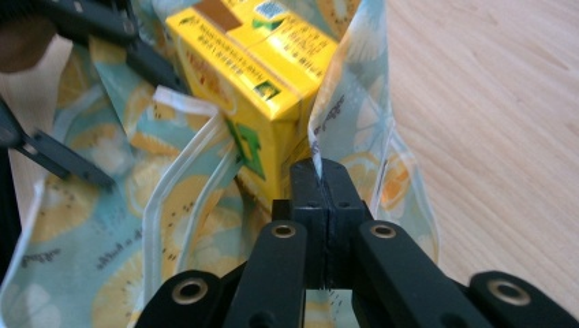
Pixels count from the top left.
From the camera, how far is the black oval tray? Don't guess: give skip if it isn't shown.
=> skip
Camera-to-carton range? Don't guess: give skip if it isn't shown.
=> 3.7 in.
